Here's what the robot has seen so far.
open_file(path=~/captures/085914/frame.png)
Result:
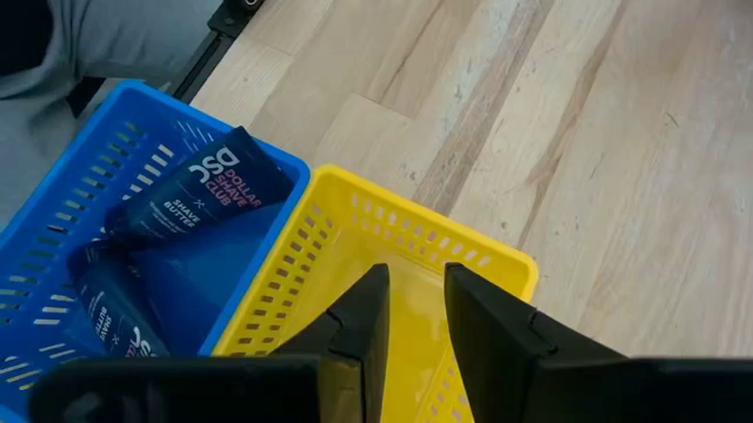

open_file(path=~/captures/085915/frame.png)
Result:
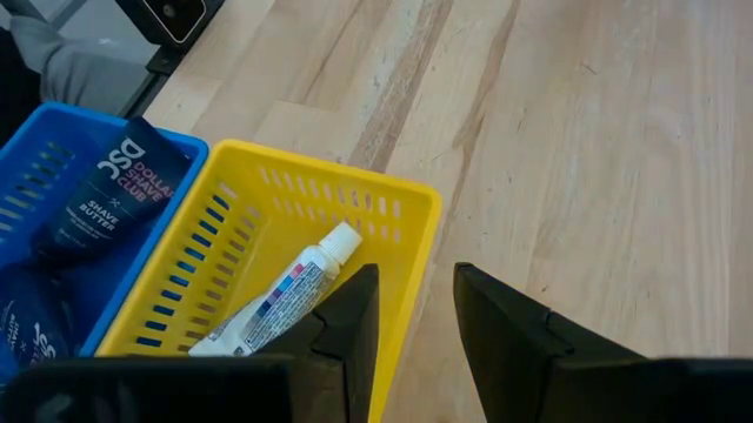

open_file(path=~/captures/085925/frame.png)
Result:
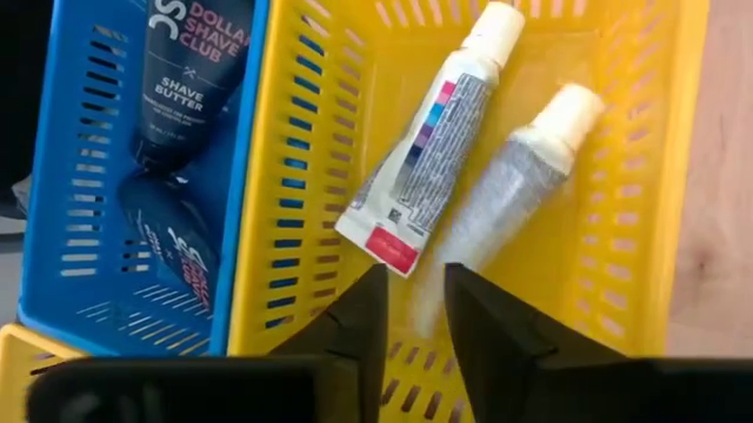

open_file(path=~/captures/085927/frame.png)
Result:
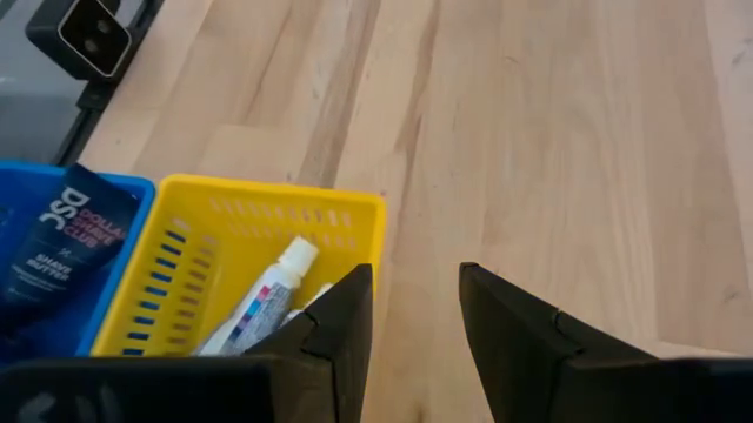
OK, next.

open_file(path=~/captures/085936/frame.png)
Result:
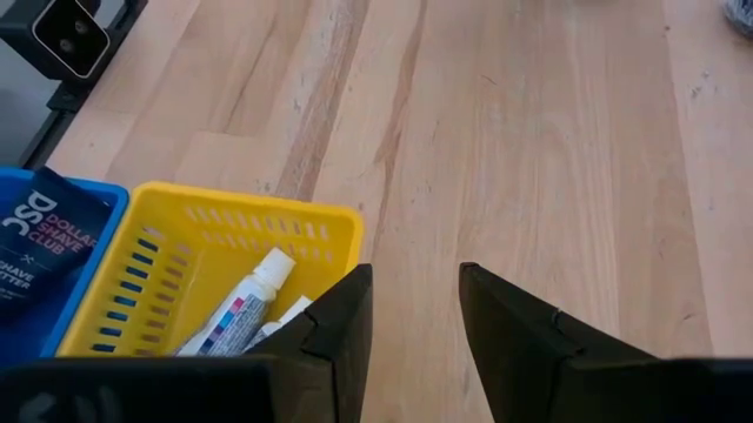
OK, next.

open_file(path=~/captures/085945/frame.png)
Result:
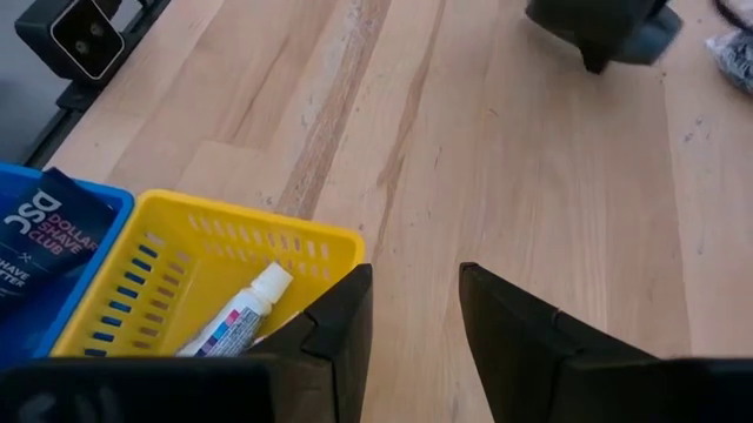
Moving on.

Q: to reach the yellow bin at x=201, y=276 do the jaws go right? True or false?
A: false
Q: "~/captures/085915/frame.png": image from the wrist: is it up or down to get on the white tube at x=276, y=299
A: down
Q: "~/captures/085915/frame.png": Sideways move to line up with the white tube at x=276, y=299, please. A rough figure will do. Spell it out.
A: left: sixty millimetres
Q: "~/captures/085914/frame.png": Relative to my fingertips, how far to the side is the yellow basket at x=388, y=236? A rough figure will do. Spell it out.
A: left: five millimetres
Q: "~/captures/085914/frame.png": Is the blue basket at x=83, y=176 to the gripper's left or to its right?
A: left
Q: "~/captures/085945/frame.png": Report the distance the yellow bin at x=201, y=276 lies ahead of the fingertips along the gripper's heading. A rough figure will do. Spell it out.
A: ninety-seven millimetres
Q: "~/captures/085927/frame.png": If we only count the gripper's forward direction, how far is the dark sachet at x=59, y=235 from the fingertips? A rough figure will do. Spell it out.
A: seventy-six millimetres
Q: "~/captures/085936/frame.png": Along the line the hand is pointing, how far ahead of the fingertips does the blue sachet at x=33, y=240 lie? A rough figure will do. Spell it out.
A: seventy millimetres
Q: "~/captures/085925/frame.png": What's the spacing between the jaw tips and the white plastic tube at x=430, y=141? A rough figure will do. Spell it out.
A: fifty-one millimetres
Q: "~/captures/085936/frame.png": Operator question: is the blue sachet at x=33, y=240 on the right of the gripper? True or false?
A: false
